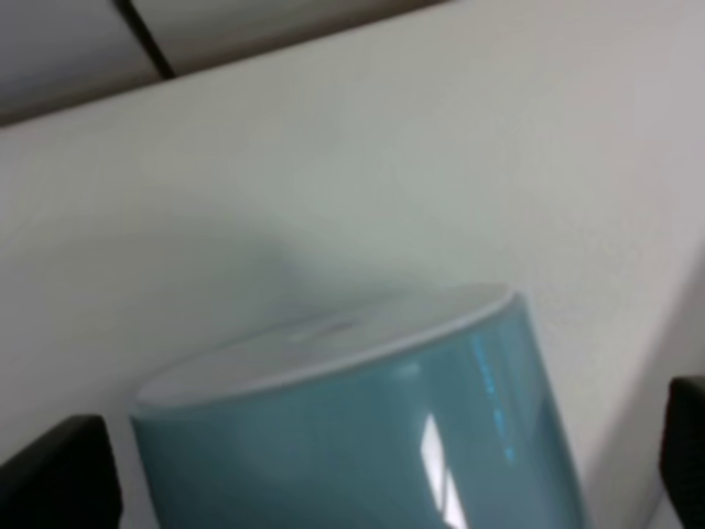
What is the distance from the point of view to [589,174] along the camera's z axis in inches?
6.49

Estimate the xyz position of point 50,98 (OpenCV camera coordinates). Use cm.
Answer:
(-7.1, -3.9, 15.5)

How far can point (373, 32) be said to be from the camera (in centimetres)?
15.8

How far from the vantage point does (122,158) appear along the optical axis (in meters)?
0.148

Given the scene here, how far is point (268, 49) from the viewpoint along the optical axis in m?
0.163

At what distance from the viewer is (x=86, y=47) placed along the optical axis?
147 mm

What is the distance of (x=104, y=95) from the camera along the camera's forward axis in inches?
6.20

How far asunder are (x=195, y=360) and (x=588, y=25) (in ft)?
0.405

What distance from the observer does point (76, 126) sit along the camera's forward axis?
0.483 feet

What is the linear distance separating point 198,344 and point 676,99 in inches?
5.15

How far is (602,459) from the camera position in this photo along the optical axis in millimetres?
163

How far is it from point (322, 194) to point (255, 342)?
3.7cm

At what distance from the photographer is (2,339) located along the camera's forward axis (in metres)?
0.143

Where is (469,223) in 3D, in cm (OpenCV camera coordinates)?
(2.7, -1.1, 16.0)

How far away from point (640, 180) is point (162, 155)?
0.115 m

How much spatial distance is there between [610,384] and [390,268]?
0.061m

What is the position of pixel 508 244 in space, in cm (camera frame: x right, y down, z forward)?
(3.6, -0.6, 16.2)
